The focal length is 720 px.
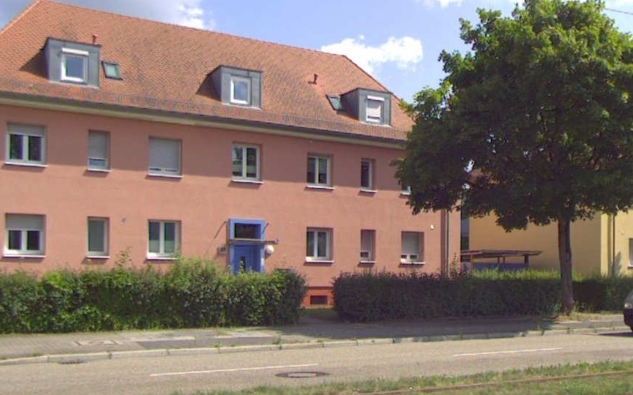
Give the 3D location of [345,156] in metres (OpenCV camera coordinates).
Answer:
(1.21, -1.61, 29.87)

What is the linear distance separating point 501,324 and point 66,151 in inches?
601

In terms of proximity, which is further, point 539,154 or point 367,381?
point 539,154

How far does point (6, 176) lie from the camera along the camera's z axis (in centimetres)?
2413

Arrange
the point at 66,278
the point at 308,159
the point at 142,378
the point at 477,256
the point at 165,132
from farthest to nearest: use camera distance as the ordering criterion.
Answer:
the point at 477,256
the point at 308,159
the point at 165,132
the point at 66,278
the point at 142,378

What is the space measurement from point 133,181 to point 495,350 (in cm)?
1627

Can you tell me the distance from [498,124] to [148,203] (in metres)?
12.6

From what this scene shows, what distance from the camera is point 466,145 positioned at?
21.7 meters

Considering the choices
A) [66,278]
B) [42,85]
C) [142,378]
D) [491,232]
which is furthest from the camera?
[491,232]

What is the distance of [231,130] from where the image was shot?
27.7 m

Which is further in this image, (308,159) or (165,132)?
(308,159)

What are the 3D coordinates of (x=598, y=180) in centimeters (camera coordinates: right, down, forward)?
(867, -52, 2170)

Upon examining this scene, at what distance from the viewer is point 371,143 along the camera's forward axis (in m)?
30.5

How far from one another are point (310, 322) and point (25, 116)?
12196mm

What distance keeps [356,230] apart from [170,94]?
8929 mm

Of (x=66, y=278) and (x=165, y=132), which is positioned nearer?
(x=66, y=278)

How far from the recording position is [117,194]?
25655 millimetres

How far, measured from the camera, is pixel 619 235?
3377 centimetres

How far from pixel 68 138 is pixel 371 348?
1516 centimetres

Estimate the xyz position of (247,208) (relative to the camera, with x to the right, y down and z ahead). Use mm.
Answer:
(-2567, 452, 27776)

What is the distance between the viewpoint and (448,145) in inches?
943

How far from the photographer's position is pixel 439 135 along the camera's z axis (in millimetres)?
21788

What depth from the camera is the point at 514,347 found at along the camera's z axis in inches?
548
